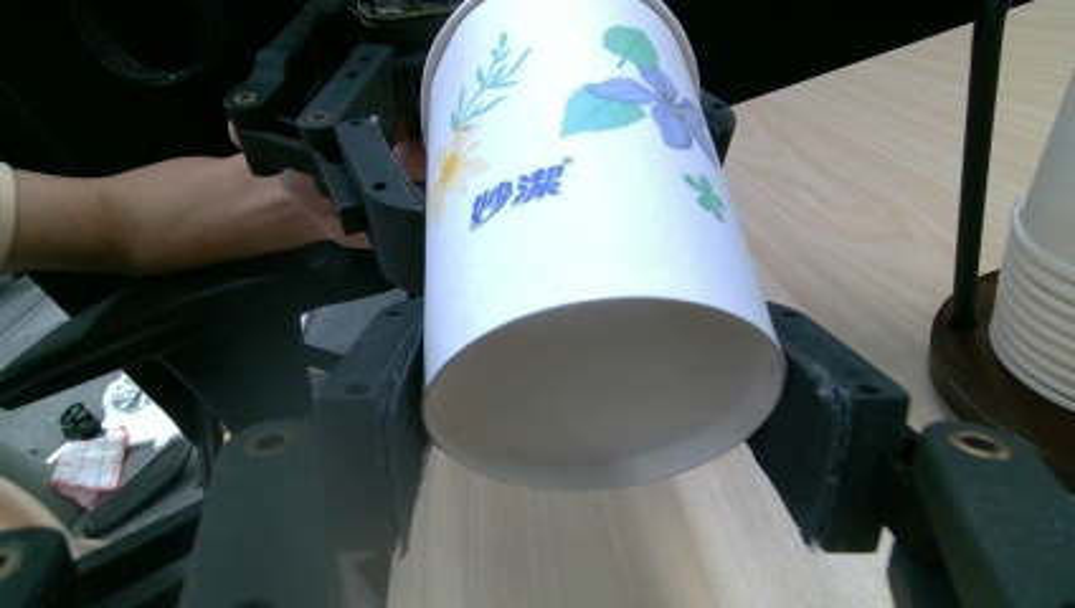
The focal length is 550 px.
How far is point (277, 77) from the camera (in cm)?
13.8
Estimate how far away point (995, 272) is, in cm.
21.3
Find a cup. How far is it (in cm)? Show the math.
Location: (607, 371)
Edge pixels: (428, 245), (745, 242)
Size in the image = √((745 - 428)² + (245 - 242)²) = 317 px
Real size ≈ 4.1 cm
Depth = focal length · real size / size in the image = 550 · 4.1 / 317 = 7.1 cm
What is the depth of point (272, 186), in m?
0.316
